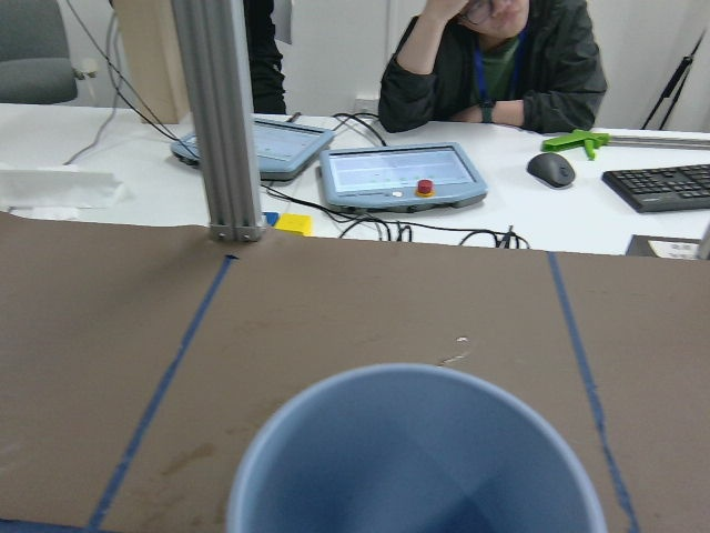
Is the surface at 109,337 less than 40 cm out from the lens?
no
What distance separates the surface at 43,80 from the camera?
About 204.4 cm from the camera.
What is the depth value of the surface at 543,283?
I'd estimate 60.3 cm.
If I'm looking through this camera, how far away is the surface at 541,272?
It's roughly 61.8 cm from the lens.
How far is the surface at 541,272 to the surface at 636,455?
It's about 24.6 cm.
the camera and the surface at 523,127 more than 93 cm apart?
yes
